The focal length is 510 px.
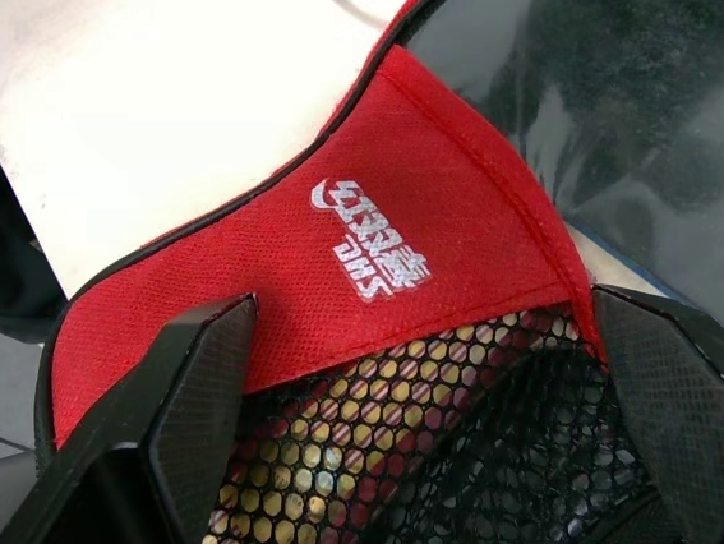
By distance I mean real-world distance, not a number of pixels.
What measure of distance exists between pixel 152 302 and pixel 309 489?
0.051 m

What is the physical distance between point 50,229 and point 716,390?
17.5 centimetres

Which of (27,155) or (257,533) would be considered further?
(27,155)

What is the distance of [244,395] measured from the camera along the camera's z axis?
3.90 inches

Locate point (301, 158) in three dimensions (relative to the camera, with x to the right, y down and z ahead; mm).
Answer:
(-15, -29, 127)

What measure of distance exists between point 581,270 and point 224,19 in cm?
15.5

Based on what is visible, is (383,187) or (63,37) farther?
(63,37)

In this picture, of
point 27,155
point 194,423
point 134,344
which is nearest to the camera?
point 194,423

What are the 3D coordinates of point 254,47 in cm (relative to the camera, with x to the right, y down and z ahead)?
(-3.7, -7.8, 17.3)

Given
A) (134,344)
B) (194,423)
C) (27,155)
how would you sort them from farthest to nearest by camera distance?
(27,155) > (134,344) > (194,423)

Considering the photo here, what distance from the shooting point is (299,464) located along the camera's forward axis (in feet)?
0.315

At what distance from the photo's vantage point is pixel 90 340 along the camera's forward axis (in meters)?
0.110

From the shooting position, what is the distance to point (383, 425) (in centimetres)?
9.7

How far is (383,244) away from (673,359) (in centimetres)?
5.7

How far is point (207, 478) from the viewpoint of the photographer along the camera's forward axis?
2.94 inches

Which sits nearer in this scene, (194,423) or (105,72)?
(194,423)

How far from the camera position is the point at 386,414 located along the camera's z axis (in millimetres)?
97

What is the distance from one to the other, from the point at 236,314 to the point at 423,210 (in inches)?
1.84

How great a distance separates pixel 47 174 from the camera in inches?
6.57

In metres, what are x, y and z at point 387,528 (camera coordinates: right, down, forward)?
(0.005, 0.048, 0.095)

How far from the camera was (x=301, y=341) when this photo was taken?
9.7cm

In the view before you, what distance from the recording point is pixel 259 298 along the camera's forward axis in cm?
10.4
